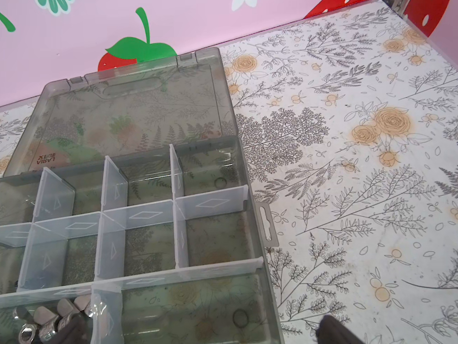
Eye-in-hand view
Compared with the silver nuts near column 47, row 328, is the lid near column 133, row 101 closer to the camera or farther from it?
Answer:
farther
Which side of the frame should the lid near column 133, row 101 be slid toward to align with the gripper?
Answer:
right
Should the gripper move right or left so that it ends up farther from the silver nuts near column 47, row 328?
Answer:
right
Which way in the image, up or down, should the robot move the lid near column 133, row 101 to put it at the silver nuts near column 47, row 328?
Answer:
down
